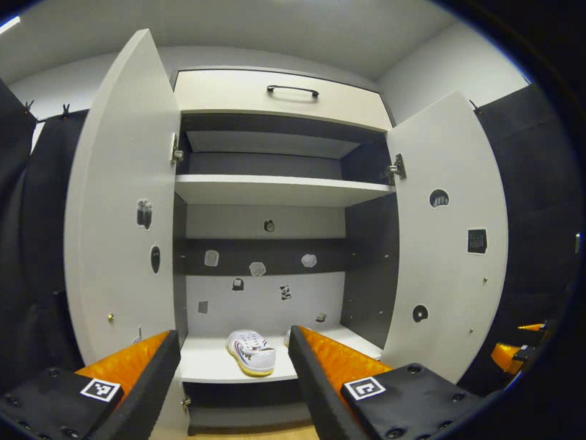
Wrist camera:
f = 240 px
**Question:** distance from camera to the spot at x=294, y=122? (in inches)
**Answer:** Roughly 19.8 inches.

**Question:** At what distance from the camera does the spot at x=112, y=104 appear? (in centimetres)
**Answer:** Estimated at 13.2 centimetres.

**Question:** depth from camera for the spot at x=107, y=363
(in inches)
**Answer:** Roughly 2.5 inches.

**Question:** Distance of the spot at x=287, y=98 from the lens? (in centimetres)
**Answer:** 46.9 centimetres.

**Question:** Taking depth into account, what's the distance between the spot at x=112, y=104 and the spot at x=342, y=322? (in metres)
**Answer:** Close to 0.849 metres.

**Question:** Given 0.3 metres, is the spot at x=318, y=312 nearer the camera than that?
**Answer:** No.

